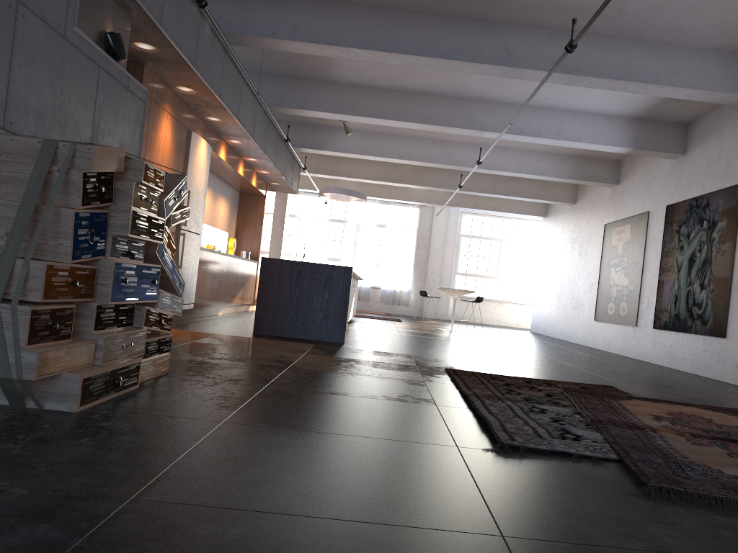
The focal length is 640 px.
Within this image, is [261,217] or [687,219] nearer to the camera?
[687,219]

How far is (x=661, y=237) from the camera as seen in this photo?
36.0 ft

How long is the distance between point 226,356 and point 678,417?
3572 mm

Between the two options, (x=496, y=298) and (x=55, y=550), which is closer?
(x=55, y=550)

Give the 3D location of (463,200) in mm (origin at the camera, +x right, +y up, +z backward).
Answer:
(2012, 2682, -19019)

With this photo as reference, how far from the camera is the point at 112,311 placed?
3407mm

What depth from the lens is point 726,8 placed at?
6.53 m

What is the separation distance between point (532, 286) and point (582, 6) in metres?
15.8

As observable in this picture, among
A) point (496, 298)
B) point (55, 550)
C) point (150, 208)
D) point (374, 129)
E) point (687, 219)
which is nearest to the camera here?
point (55, 550)

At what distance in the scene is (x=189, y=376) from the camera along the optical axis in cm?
418

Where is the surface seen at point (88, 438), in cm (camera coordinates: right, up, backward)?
(-119, -57, -246)

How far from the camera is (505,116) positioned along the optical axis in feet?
34.0

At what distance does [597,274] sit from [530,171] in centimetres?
278

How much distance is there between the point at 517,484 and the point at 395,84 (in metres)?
8.59

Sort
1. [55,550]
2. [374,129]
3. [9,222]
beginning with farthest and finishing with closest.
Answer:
[374,129] → [9,222] → [55,550]

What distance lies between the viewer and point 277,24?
290 inches

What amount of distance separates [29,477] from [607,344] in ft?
40.3

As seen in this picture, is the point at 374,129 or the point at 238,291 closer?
the point at 238,291

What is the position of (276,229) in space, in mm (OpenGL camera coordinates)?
(-3526, 1799, -18775)

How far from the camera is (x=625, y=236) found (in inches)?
497

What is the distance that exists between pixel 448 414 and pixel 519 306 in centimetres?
1859

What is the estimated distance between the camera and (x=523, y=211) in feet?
62.5

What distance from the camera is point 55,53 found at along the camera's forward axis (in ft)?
12.6
